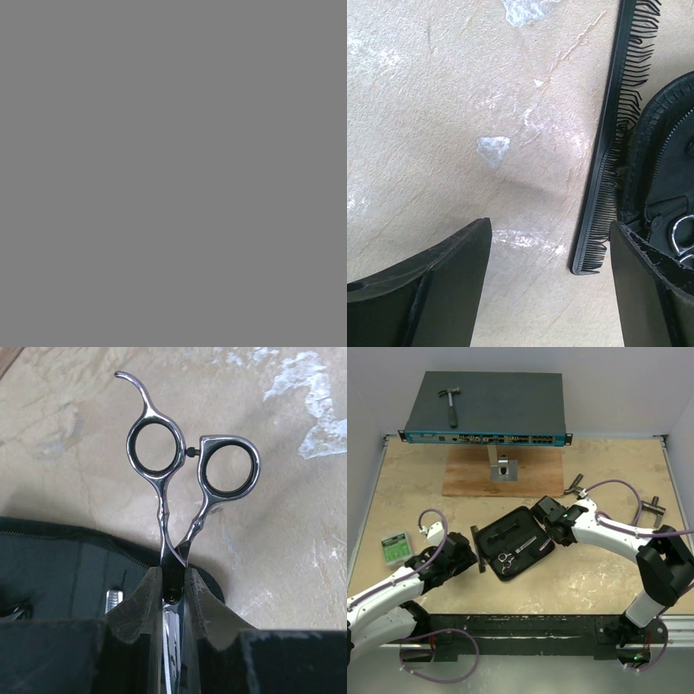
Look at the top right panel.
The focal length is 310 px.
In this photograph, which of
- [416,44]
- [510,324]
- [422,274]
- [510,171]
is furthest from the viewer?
[510,324]

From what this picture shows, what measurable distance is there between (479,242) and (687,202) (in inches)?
5.61

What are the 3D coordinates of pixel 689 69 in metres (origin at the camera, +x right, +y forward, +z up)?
(0.106, 0.181, 0.065)

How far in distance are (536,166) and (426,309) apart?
4.05 inches

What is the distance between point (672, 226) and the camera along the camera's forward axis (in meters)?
0.193

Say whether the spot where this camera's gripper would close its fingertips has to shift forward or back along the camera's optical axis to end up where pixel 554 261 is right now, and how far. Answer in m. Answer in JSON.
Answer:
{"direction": "forward", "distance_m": 0.039}

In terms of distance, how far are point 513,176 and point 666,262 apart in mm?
97

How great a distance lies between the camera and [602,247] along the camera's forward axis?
7.45 inches

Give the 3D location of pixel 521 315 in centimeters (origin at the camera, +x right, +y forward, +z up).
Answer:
(0.1, 18.8, -8.6)

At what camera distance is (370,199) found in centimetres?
15.5

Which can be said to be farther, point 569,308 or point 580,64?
point 569,308

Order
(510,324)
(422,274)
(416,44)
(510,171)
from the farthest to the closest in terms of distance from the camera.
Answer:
1. (510,324)
2. (510,171)
3. (416,44)
4. (422,274)

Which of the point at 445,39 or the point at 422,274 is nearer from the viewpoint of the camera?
the point at 422,274

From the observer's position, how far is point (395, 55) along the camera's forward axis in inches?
5.69

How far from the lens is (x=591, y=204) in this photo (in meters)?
0.181

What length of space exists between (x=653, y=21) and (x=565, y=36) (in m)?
0.056

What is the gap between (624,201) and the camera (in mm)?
179

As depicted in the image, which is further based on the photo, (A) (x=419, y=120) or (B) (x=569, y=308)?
(B) (x=569, y=308)

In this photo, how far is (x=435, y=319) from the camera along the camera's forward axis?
86 mm

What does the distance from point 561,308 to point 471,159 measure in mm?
112

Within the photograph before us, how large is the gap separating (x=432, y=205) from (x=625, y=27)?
0.139 meters

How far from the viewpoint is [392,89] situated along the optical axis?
147mm

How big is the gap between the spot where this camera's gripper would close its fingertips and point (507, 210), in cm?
3.3

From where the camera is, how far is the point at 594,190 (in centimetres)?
18.0

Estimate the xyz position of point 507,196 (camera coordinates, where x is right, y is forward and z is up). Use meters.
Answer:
(-0.006, 0.170, -0.012)

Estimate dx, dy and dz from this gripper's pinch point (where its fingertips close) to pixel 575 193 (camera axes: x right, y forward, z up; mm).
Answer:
(18, 33, 14)

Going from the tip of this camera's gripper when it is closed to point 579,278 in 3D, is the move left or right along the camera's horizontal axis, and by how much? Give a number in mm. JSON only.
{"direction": "right", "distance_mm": 24}
